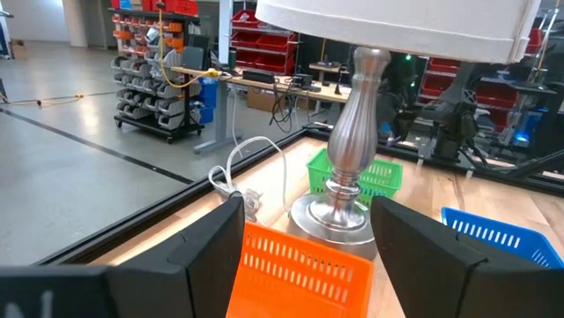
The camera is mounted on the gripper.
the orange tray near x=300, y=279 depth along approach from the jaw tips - 5.5 inches
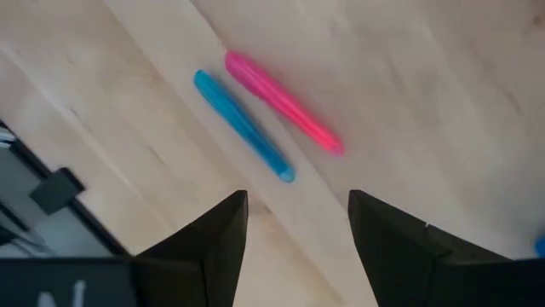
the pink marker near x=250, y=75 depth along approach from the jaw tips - 2.6 inches
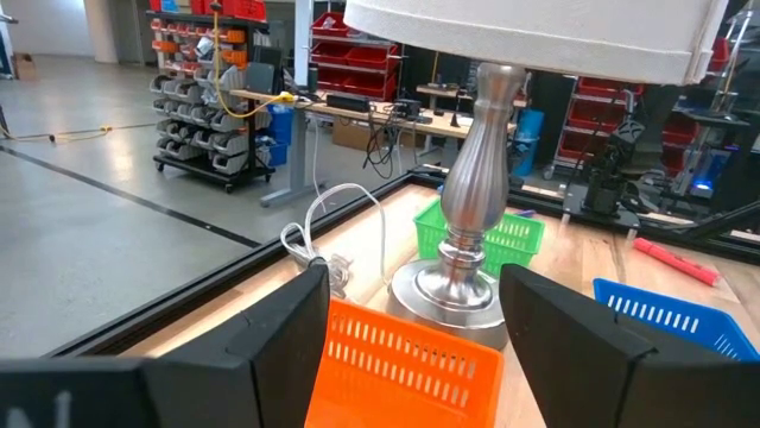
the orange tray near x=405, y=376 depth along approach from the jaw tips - 5.6 inches
